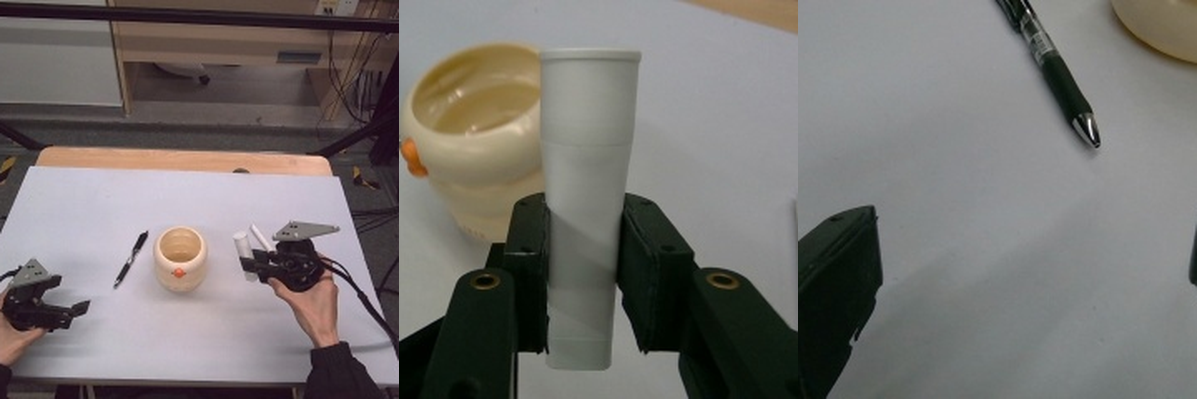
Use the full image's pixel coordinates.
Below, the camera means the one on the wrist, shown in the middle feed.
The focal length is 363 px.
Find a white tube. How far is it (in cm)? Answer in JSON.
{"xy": [585, 206], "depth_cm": 8.7}
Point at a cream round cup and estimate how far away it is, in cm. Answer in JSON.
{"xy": [474, 141], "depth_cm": 17.4}
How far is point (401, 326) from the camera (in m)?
0.228
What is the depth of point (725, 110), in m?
0.295
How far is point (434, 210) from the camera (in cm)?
27.9
